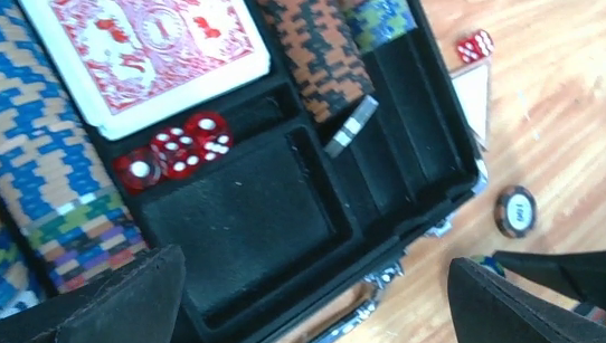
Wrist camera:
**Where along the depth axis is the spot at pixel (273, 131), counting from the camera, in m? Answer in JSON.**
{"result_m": 0.256}

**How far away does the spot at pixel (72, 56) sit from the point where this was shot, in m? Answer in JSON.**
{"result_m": 0.207}

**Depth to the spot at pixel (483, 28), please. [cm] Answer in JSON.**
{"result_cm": 36.6}

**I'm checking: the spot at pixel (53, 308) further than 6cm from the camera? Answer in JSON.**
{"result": true}

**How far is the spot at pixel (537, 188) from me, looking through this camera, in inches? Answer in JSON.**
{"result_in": 15.0}

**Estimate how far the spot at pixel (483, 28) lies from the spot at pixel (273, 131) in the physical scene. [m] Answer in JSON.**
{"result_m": 0.206}

